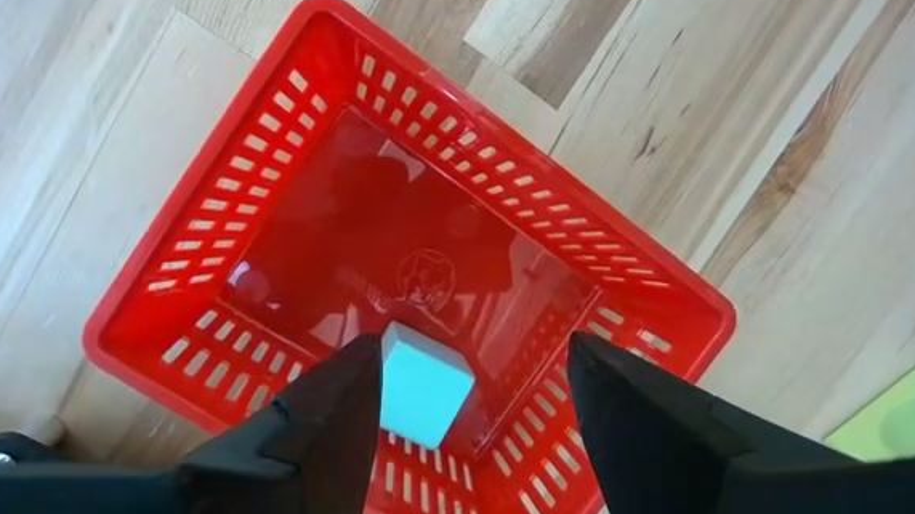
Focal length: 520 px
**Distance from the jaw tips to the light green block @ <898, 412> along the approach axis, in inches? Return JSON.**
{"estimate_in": 4.3}

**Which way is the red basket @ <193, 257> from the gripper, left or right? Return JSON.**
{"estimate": "left"}

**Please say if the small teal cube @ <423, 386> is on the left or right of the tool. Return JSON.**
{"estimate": "left"}

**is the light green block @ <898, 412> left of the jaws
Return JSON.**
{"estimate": false}

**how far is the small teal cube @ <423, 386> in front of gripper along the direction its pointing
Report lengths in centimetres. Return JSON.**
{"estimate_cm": 5.6}

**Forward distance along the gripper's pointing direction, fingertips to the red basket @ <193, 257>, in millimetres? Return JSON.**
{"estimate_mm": 51}

